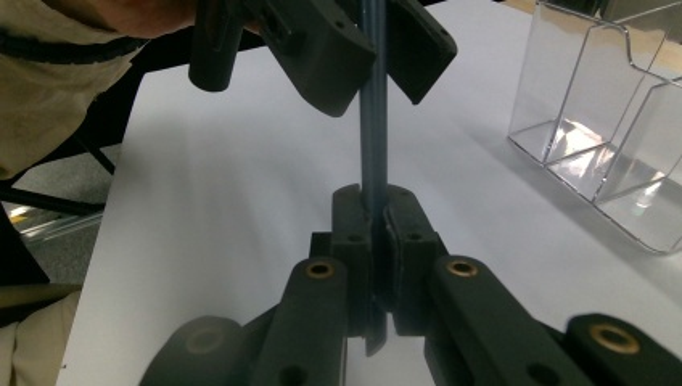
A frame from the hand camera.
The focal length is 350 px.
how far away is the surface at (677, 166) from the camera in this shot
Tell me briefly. Depth: 158 mm.
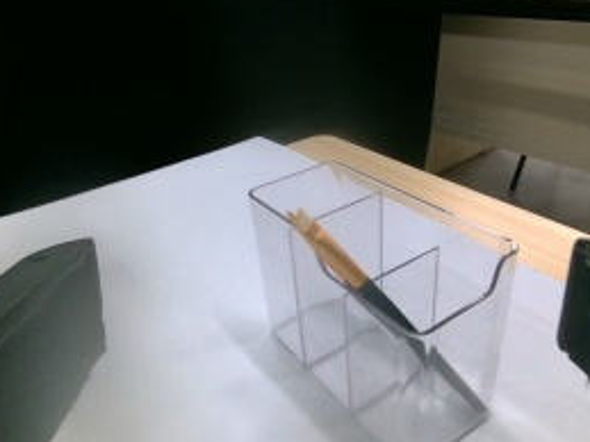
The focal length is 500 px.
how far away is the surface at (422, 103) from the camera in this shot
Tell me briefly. Depth: 1355 mm.
